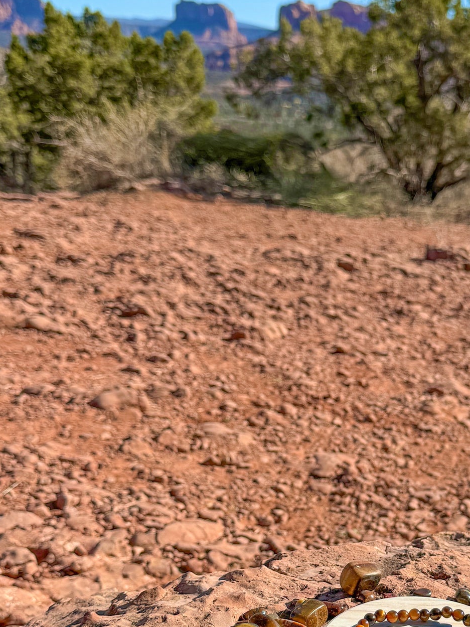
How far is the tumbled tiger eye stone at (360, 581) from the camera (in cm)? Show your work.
Edges: (339, 579), (380, 579)
Physical span: about 2.2 cm
Span in the image = 380 - 339 = 41 px
Focal length: about 780 px
Depth = focal length * physical span / span in the image = 780 * 2.2 / 41 = 41.9 cm
